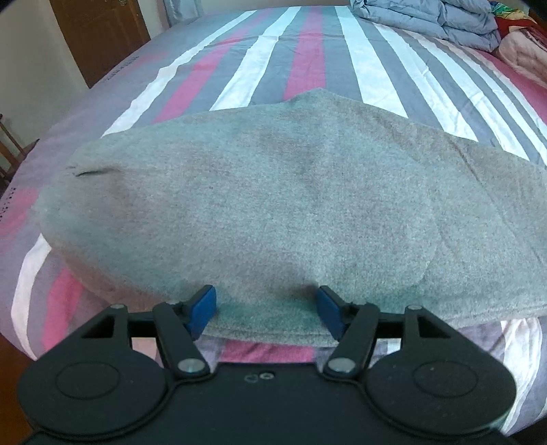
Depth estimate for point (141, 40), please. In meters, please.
1.295
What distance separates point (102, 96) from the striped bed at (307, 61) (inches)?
19.5
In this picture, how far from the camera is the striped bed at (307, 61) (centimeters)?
36.5
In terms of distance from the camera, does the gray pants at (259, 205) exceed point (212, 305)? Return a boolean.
True
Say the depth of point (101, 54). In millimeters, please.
1356
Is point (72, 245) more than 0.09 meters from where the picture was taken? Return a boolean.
True
